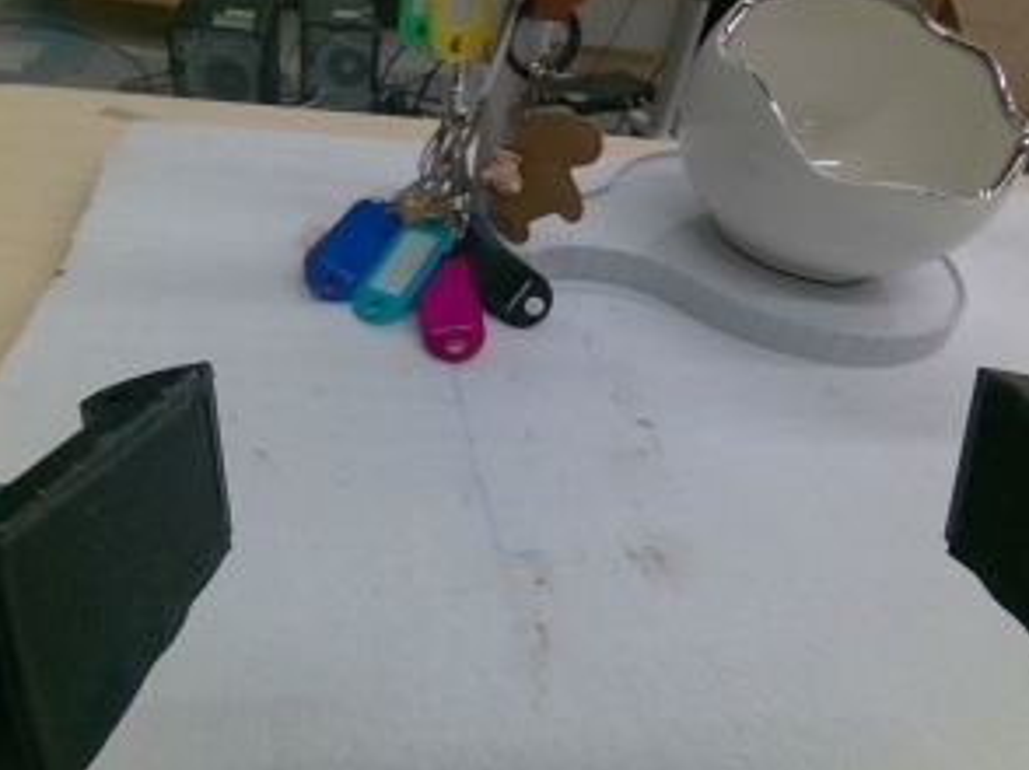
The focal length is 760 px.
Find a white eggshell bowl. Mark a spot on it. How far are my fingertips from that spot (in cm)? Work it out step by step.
Where the fingertips would meet: at (576, 403), depth ≈ 11.4 cm
White eggshell bowl: at (852, 134), depth ≈ 36.1 cm
Forward = object depth - fingertip depth = 36.1 - 11.4 = 24.7 cm
Right of the fingertips ≈ 15.3 cm
Down from the fingertips ≈ -11.2 cm
Total distance = sqrt(forward^2 + right^2 + down^2) = sqrt(24.7^2 + 15.3^2 + (-11.2)^2) = 31.1 cm
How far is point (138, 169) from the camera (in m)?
0.330
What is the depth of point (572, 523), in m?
0.217
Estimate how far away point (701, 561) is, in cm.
21.4
